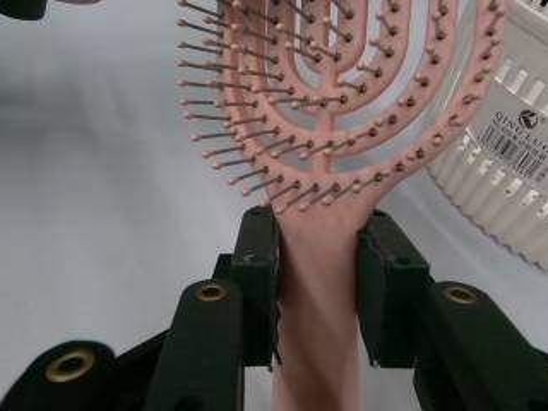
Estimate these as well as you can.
What distance is there between the spot at pixel (41, 184) and the spot at pixel (439, 291)?
a) 0.386m b) 0.213m
Answer:
b)
Let me know the depth of the spot at pixel (28, 194).
a) 0.133m b) 0.087m c) 0.202m d) 0.309m
Answer:
c)
the camera and the spot at pixel (283, 119) more than 0.035m apart?
a) Yes b) No
Answer:
a)
Tell me by how much the spot at pixel (437, 240) is farther from the camera than the spot at pixel (374, 136).
a) 0.108m b) 0.030m c) 0.203m d) 0.057m
Answer:
a)
Is the spot at pixel (271, 71) more distant from the camera than 0.11m?
a) Yes b) No
Answer:
b)
So how far away from us is the spot at pixel (439, 291) in this picture?
a) 0.009m b) 0.069m c) 0.035m d) 0.018m
Answer:
b)
